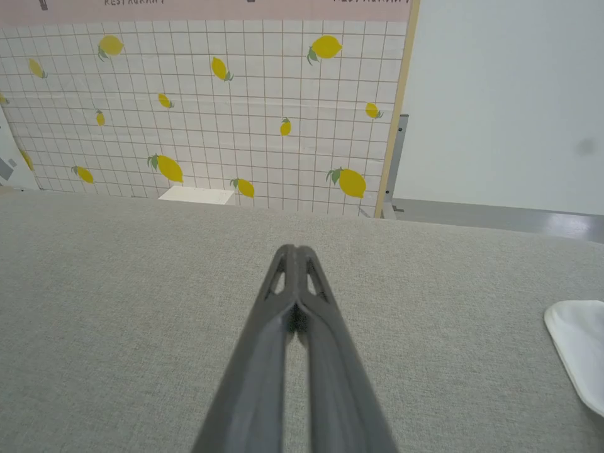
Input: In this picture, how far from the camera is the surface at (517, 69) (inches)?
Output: 35.0 in or so.
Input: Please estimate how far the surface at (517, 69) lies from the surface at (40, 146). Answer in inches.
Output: I'd say 61.0 in.
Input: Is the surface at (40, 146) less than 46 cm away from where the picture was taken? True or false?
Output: false
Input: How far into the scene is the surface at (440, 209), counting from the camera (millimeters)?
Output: 1150 mm from the camera.
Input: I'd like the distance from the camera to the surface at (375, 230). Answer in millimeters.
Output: The camera is 427 mm from the surface at (375, 230).
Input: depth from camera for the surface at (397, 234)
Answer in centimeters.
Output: The surface at (397, 234) sits about 42.1 cm away.
